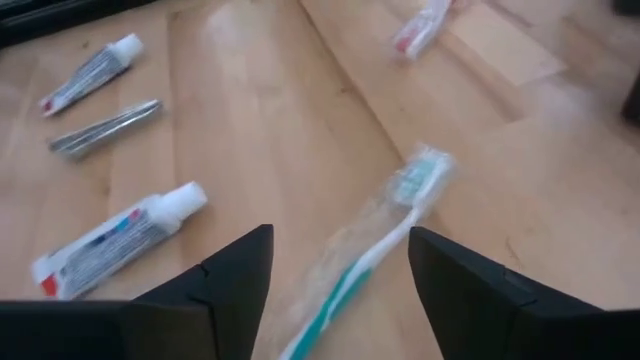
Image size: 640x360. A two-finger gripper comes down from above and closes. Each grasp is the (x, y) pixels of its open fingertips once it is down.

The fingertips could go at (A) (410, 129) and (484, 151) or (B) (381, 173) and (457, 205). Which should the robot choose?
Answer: B

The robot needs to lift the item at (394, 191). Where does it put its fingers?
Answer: [[374, 183], [451, 216]]

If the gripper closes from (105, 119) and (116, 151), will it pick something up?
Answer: Yes

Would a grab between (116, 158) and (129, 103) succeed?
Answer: Yes

